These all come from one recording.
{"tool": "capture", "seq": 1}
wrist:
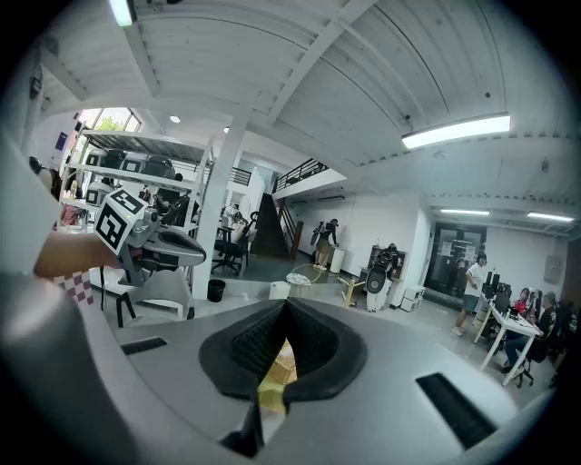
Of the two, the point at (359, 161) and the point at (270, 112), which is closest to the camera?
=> Going with the point at (270, 112).
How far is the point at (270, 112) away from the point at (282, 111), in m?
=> I get 0.23 metres.
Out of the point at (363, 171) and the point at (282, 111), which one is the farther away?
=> The point at (363, 171), it's more distant.
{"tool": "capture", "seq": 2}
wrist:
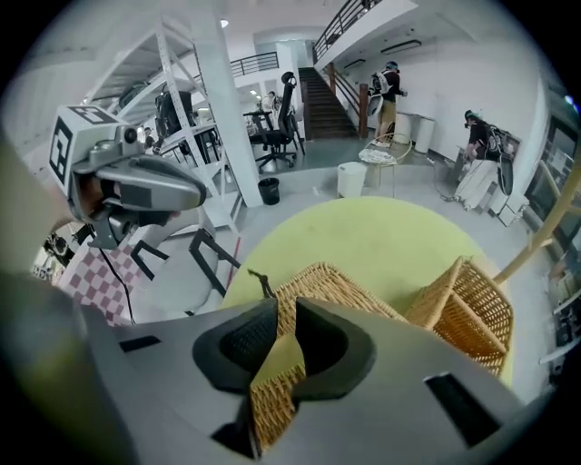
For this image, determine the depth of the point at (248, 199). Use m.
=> Estimated at 1.64 metres.
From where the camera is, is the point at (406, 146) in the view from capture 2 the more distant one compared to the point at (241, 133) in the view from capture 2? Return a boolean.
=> True
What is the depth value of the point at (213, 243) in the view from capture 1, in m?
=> Estimated at 1.74 metres.
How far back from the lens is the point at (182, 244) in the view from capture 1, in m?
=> Roughly 0.21 metres from the viewpoint.
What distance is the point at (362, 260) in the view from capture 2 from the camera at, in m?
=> 0.23 metres, roughly.
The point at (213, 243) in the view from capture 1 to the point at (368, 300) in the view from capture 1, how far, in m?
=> ~2.96 metres
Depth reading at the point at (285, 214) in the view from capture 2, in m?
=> It's roughly 1.55 metres from the lens.
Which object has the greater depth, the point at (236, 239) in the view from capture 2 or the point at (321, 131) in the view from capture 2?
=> It's the point at (321, 131) in the view from capture 2.
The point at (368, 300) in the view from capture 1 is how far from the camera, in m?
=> Approximately 2.35 metres.
